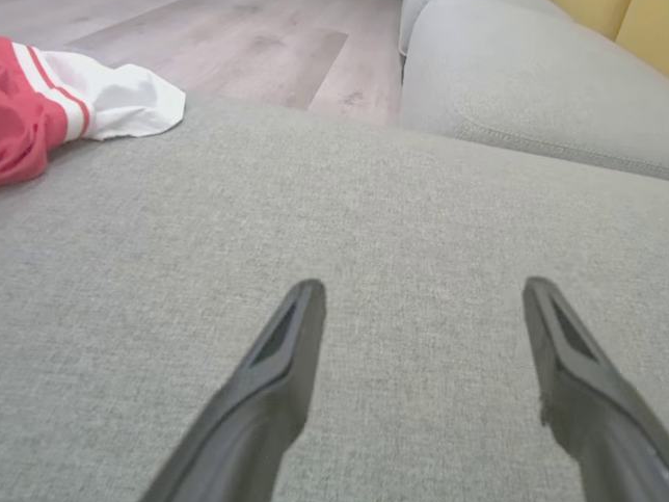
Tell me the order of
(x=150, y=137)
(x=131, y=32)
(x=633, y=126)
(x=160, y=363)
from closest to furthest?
(x=160, y=363), (x=150, y=137), (x=633, y=126), (x=131, y=32)

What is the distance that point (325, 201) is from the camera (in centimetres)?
29.8

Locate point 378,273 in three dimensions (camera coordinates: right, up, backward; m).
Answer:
(0.022, -0.011, -0.248)

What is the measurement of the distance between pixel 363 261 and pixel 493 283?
0.067m

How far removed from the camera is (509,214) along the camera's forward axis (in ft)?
1.018

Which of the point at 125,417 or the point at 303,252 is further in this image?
the point at 303,252

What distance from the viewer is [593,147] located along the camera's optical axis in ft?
1.956

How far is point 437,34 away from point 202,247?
940 millimetres

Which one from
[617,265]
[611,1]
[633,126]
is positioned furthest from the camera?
[611,1]

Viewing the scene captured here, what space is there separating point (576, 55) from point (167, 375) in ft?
3.195

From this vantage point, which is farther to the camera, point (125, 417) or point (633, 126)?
point (633, 126)

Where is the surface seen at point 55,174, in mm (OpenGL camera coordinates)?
(-146, 41, -295)

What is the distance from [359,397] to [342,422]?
0.040 ft

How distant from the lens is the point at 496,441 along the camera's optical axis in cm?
18.0

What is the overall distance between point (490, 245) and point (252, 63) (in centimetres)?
162.1

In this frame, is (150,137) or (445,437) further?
(150,137)

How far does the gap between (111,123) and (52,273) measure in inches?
5.50

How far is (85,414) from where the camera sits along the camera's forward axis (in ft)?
0.593

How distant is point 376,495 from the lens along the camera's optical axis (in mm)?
165

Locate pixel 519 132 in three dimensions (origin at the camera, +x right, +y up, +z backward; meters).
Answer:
(0.228, 0.147, -0.601)

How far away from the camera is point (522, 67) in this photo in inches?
29.93

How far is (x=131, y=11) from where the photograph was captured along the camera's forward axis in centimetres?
201.6

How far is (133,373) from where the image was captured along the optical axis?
0.194m
